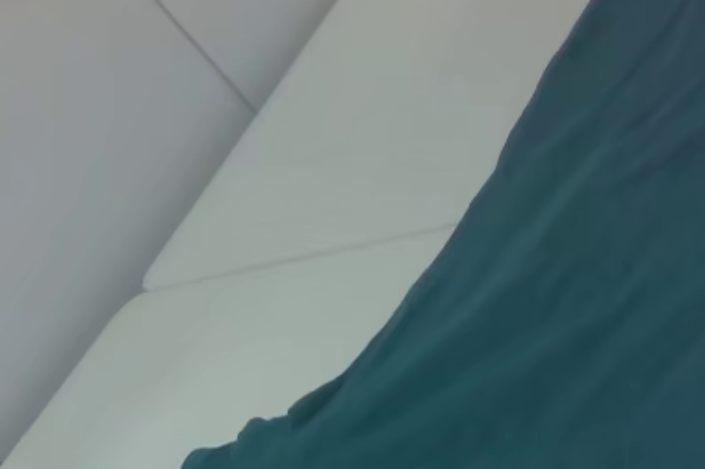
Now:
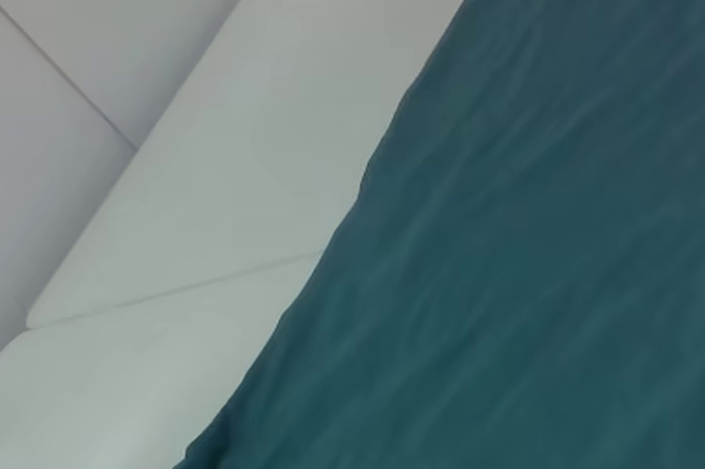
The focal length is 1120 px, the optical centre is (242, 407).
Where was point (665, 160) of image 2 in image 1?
out of view
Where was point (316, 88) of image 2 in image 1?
[449, 52]
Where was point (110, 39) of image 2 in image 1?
[234, 0]
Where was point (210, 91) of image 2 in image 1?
[335, 54]
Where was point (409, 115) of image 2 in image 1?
[552, 83]
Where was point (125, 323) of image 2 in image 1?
[246, 290]
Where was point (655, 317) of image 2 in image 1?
out of view
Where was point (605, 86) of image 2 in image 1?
out of view
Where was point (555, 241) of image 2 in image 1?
out of view
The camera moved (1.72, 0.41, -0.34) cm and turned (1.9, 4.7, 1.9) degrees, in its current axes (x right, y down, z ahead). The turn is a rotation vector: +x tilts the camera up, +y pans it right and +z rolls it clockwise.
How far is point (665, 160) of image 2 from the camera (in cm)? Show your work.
In image 1: out of view, so can't triangulate
Depth ≈ 43.2 cm
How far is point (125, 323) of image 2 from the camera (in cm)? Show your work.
In image 1: (246, 290)
Lens distortion: small
With the camera's turn undone = (246, 290) rotated by (-1.9, -4.7, -1.9) degrees = (151, 329)
Shift in x = 151 − 125 = 26 px
Pixels from centre = 151 − 242 = -91 px
Depth = (focal length × move right − pixels from centre × move ahead) ÷ shift = (1120 × 1.72 − (-91) × (-0.34)) ÷ 26 = (1926.4 − 30.94) ÷ 26 = 1895.46 ÷ 26 = 72.9 cm
